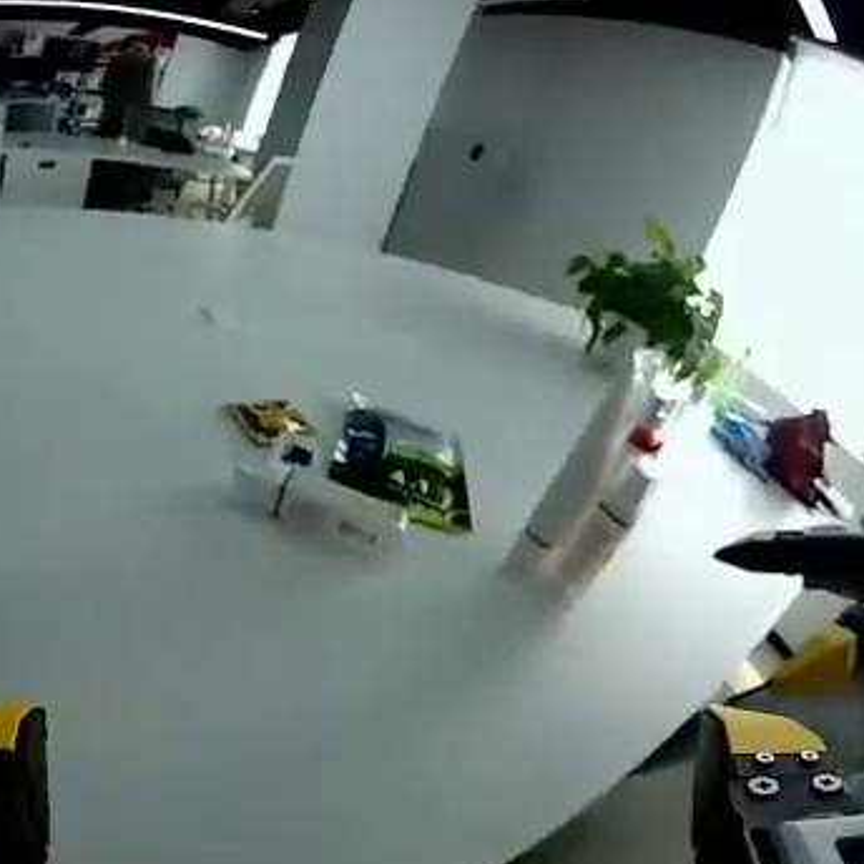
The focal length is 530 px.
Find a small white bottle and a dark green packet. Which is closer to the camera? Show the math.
Small white bottle: pixel (312, 491), depth ≈ 34.8 cm
Dark green packet: pixel (400, 468), depth ≈ 45.0 cm
Comparison: 34.8 < 45.0
Closer: small white bottle
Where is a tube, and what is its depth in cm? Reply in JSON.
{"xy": [571, 480], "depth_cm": 34.5}
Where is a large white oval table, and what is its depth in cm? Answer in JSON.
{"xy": [61, 556], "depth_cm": 26.2}
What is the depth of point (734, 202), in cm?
191.1
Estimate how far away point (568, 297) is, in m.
2.75
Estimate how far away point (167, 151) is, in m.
2.37
